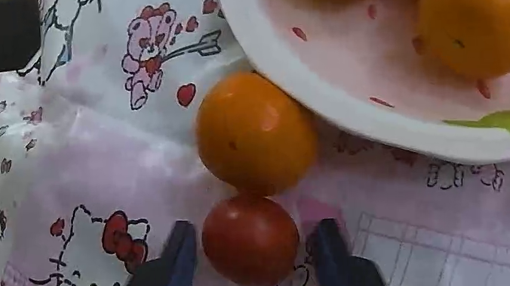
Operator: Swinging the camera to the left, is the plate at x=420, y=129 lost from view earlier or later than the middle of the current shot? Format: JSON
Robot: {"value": "earlier"}
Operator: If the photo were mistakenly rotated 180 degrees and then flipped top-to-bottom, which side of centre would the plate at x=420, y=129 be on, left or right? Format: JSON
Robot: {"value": "left"}
